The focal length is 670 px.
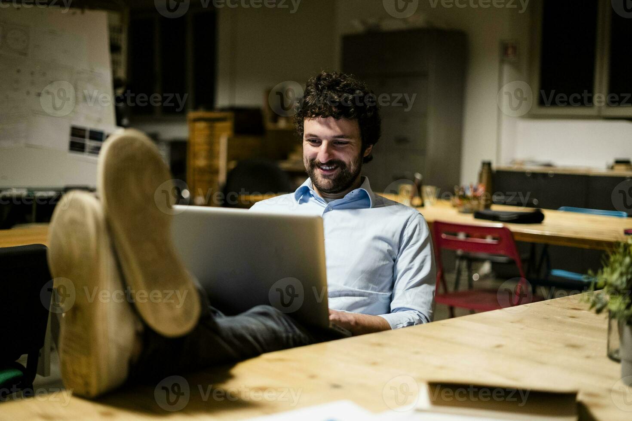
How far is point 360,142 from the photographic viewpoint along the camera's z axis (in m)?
2.00

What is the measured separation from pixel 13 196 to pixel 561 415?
3.56m

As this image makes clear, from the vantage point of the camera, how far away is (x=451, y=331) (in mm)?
1377

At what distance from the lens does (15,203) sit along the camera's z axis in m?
3.83

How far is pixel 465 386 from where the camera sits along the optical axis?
3.13 ft

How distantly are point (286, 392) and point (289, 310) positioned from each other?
30 centimetres

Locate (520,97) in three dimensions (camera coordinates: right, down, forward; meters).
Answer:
(2.05, -1.14, 6.70)

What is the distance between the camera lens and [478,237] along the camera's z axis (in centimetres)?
518

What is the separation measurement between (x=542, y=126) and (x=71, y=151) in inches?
180

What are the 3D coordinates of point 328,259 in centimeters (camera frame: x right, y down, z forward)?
(3, 14, 186)

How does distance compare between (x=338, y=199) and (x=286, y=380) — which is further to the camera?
(x=338, y=199)

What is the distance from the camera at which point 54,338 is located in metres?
2.93

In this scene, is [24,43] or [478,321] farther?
[24,43]

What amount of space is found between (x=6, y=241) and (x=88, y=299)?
1.89 metres

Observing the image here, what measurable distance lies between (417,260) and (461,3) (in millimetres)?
5696

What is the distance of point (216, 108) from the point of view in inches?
373

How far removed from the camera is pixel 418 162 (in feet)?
22.4

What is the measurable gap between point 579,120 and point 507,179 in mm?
913

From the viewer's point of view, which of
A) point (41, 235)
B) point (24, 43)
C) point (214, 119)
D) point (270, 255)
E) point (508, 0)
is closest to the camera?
point (270, 255)

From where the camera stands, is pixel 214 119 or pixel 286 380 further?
pixel 214 119

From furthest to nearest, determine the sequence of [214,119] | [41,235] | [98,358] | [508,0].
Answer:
[214,119] > [508,0] > [41,235] > [98,358]

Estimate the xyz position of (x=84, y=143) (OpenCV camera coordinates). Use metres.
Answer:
(-1.42, -0.41, 4.07)

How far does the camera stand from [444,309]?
15.6 feet
